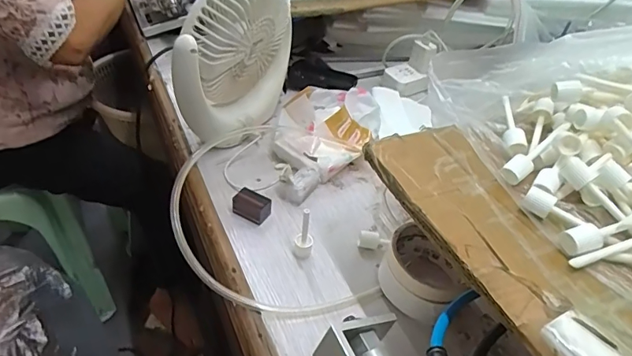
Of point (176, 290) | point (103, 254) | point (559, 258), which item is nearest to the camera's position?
point (559, 258)

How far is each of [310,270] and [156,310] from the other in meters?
0.735

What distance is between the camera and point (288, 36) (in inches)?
24.38

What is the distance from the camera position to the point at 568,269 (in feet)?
1.021

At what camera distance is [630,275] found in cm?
31.2

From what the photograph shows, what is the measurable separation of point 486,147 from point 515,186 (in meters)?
0.043

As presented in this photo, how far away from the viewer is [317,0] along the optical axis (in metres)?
0.702

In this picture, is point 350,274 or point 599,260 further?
point 350,274

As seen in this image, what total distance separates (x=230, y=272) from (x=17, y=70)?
62.3cm

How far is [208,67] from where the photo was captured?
503 millimetres

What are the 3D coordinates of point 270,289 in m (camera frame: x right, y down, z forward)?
(-0.045, 0.110, 0.446)

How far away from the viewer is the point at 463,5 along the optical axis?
84.0cm

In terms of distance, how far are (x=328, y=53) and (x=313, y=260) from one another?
495 millimetres

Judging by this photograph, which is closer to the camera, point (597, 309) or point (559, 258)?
point (597, 309)

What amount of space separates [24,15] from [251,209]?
1.406ft

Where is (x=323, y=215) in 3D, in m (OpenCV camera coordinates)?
(0.009, 0.044, 0.537)

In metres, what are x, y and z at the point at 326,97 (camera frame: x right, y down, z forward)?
(0.015, -0.112, 0.625)

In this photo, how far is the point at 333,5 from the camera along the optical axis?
709mm

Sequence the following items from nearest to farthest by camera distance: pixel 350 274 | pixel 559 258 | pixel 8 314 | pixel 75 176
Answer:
pixel 559 258, pixel 350 274, pixel 8 314, pixel 75 176

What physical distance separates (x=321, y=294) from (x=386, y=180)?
0.140 meters

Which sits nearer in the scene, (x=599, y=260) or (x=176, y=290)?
(x=599, y=260)

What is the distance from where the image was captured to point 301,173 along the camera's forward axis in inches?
21.50

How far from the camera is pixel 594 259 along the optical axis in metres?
0.309
